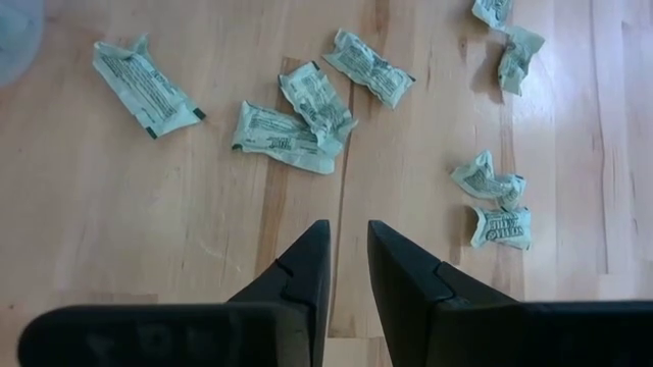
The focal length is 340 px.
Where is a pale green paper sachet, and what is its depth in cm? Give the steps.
Pixel: (157, 102)
Edge pixels: (116, 46), (177, 128)
Span in the image = √((177 − 116)² + (128 − 46)²) = 102 px
Actual span ≈ 4.6 cm
Depth = focal length × actual span / span in the image = 340 × 4.6 / 102 = 15.3 cm
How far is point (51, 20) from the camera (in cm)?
15.6
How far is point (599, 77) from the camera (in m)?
0.285
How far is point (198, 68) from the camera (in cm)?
17.5
